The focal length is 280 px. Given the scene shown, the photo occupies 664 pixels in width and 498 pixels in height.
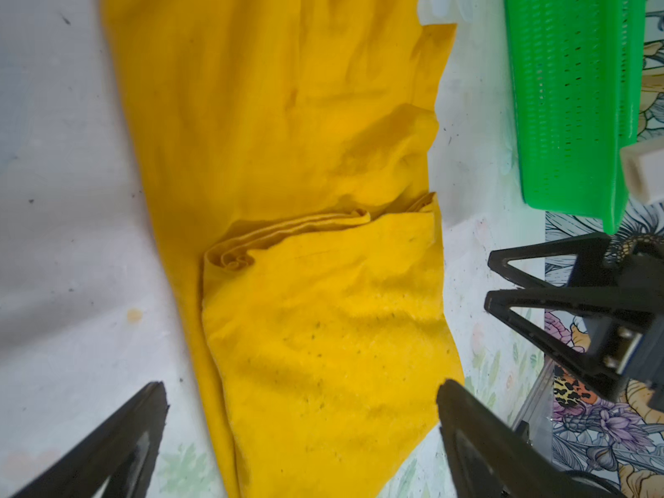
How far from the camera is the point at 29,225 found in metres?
0.09

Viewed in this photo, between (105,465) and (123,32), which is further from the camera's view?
(123,32)

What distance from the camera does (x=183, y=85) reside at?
11.3cm

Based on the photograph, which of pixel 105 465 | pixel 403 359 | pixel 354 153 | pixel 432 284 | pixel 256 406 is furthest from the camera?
pixel 432 284

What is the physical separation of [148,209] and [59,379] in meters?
0.07

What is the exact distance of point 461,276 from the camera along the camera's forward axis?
33.8cm

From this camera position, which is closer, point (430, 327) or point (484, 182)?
point (430, 327)

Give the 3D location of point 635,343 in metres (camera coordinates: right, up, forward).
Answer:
(0.167, -0.049, 0.176)

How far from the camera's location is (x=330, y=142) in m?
0.17

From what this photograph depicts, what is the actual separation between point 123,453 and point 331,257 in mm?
120

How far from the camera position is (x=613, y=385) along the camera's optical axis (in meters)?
0.19

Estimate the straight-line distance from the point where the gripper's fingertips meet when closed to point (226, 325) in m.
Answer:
0.06

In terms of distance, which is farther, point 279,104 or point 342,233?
point 342,233

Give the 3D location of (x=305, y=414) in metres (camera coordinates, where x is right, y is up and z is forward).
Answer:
(-0.017, -0.094, 0.171)

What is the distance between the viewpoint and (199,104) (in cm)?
11.7

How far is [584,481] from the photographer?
0.71 m

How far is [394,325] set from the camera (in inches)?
8.67

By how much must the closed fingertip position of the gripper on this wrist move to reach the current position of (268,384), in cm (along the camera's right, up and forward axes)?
(-2.4, -2.0, 5.5)

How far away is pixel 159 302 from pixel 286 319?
6.6cm

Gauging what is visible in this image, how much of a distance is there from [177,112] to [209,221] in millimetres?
46

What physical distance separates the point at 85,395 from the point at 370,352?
6.33 inches

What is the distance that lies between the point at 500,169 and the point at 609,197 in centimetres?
11.5

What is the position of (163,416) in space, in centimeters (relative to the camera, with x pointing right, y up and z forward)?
(-5.7, -5.3, 9.0)

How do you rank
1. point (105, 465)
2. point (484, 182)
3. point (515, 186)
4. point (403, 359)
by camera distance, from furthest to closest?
point (515, 186), point (484, 182), point (403, 359), point (105, 465)

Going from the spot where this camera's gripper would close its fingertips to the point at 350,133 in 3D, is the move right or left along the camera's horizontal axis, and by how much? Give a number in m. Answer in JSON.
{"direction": "right", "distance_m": 0.022}

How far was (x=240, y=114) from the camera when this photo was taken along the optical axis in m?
0.13

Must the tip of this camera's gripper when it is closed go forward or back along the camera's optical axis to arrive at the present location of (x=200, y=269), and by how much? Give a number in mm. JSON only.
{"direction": "forward", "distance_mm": 27}
